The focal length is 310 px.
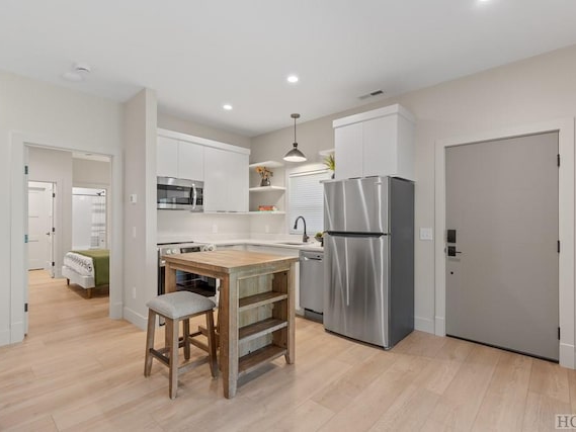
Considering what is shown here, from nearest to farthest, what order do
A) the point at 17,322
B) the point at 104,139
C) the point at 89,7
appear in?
the point at 89,7, the point at 17,322, the point at 104,139

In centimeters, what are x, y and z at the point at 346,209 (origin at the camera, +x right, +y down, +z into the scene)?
(63, -6, 326)

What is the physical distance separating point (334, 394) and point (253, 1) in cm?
283

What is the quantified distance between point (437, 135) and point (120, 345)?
13.1ft

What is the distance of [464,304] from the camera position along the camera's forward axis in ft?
10.3

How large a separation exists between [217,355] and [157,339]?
100cm

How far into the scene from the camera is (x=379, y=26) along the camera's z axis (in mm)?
2353

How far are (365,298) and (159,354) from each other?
6.33ft

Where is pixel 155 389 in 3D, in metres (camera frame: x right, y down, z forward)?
(-0.99, 1.30, 2.34)

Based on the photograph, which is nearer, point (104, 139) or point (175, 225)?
point (104, 139)

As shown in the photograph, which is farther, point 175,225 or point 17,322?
point 175,225

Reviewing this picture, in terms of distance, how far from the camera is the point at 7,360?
2841 millimetres

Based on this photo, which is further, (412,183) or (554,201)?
(412,183)

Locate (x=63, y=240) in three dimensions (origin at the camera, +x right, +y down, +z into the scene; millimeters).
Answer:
(-4984, 541, 7007)

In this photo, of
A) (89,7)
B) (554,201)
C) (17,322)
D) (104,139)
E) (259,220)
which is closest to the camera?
(89,7)

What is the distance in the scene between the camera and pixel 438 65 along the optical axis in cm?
291

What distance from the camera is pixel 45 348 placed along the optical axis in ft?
10.2

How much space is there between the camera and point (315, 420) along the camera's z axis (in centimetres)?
195

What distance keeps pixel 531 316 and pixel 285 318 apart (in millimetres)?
2244

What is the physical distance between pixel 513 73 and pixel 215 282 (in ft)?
12.8

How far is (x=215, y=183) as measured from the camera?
15.5 feet

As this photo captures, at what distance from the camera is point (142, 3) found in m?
2.16

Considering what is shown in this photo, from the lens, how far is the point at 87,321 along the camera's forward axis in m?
3.93
